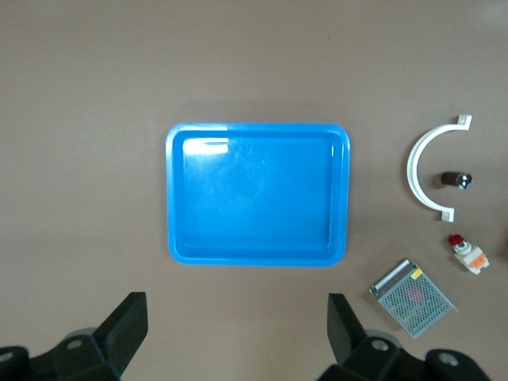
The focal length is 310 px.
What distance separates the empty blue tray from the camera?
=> 59.7 cm
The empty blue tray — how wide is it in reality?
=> 33.8 cm
